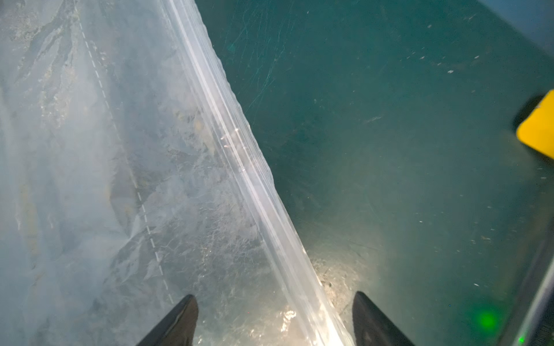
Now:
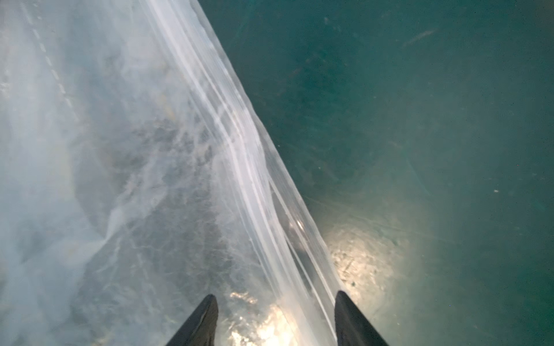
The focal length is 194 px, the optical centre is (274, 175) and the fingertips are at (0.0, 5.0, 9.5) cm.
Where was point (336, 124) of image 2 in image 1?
[320, 169]
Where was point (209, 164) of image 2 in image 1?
[223, 184]
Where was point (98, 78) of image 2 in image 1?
[140, 110]
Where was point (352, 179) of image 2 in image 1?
[330, 207]
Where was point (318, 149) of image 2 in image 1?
[307, 184]
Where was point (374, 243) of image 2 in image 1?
[344, 254]
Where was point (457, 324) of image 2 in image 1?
[401, 316]
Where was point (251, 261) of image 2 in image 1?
[252, 265]
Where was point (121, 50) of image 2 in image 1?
[161, 92]
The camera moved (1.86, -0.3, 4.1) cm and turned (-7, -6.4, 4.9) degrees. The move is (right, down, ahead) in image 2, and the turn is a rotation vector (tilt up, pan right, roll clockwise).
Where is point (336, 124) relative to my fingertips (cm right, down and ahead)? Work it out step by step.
Match in image 1: (320, 169)
Lens distortion: small, but non-square pixels can throw off triangulation
Depth by eye ≈ 12.0 cm
Right of the camera ≈ 3.8 cm
Down from the camera ≈ -3.0 cm
From the fingertips = (right, down, depth) - fingertips = (3.8, -3.0, 12.0) - (0.0, 5.0, 9.5) = (3.8, -8.0, 2.5) cm
If I closed now, would that point be between the fingertips? no
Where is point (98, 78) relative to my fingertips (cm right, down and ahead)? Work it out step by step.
Match in image 1: (140, 110)
Lens distortion: small
With the camera's turn undone = (140, 110) rotated by (7, 6.4, -4.9) degrees = (159, 99)
Parallax in x = 159 - 98 = 61 px
Pixels from centre = 159 - 274 = -115 px
Depth = (focal length * move right - pixels from centre * move ahead) / parallax = (194 * 1.86 - (-115) * 4.1) / 61 = (360.84 - (-471.5)) / 61 = 832.34 / 61 = 13.6 cm
Right of the camera ≈ -12.4 cm
Down from the camera ≈ -6.4 cm
From the fingertips = (right, down, depth) - fingertips = (-12.4, -6.4, 13.6) - (0.0, 5.0, 9.5) = (-12.4, -11.4, 4.1) cm
If I closed now, would that point be between the fingertips? no
